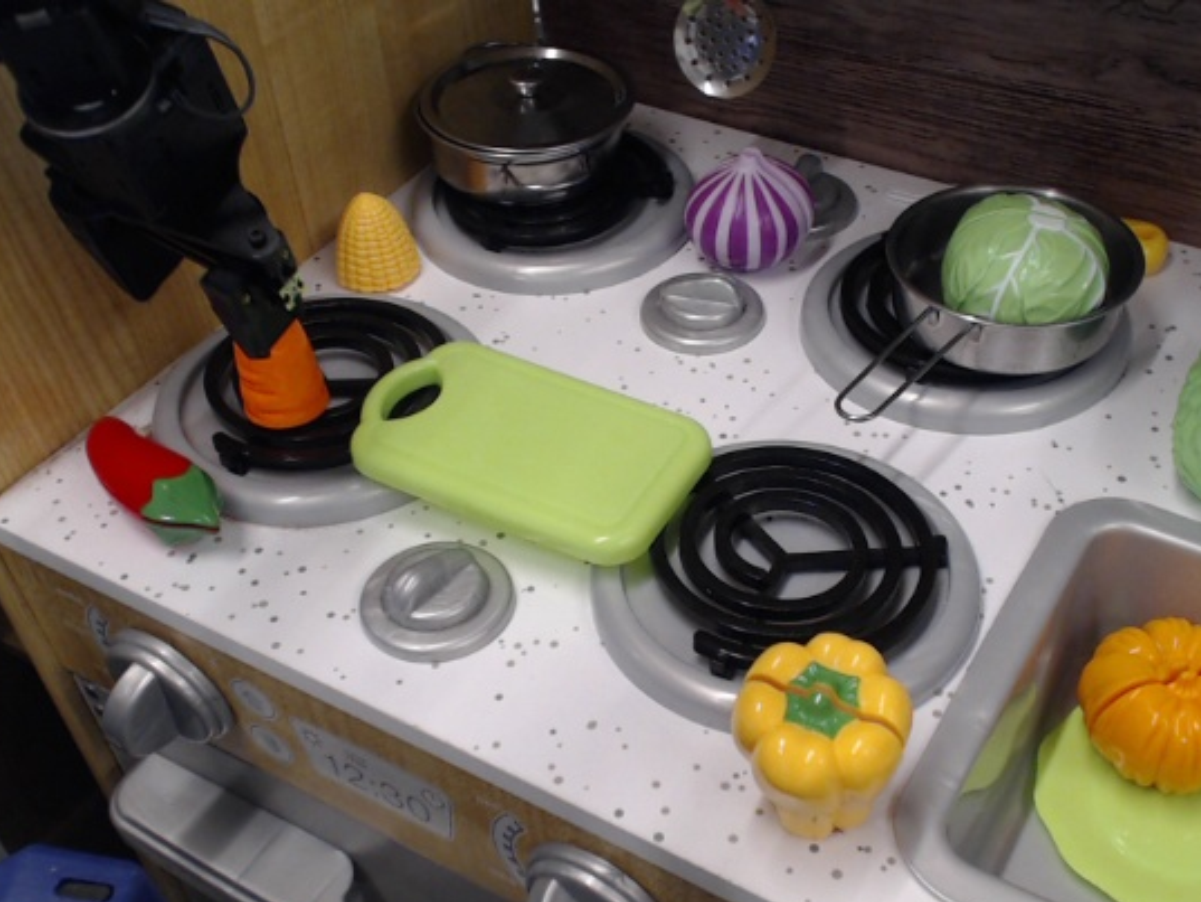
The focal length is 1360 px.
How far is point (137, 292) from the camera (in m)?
0.489
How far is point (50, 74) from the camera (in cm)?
37.4
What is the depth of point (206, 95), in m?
0.417
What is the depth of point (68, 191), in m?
0.449
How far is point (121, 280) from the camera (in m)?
0.480
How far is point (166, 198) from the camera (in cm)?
42.2
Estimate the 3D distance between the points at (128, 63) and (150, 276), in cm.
11.9
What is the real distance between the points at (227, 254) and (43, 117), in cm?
6.6
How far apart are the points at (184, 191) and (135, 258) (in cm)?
6.6
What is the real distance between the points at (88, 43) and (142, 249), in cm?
12.2
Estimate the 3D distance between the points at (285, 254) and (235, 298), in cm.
2.3
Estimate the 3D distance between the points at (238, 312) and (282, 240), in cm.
2.7
